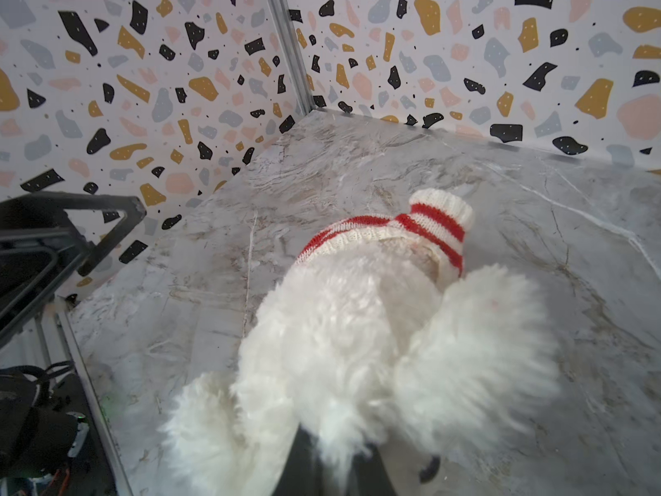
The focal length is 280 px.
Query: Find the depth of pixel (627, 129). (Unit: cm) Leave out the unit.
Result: 40.9
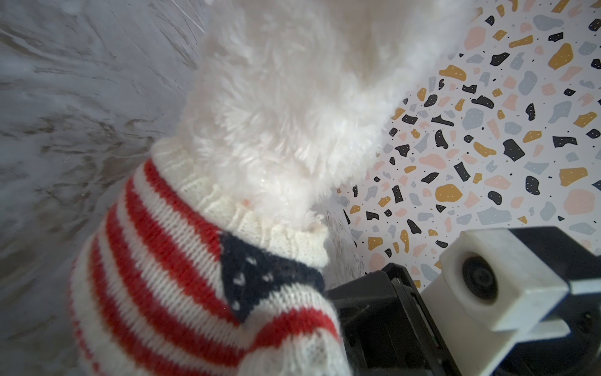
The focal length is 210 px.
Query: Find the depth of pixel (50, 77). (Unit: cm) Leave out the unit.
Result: 16.9
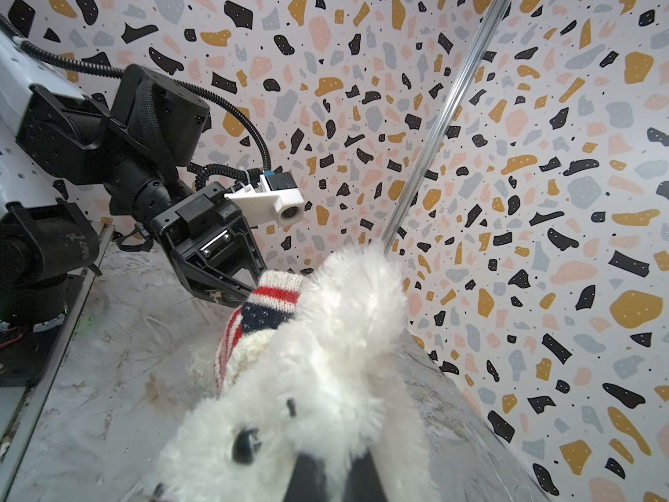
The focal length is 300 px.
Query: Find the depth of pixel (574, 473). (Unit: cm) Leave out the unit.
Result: 51.7
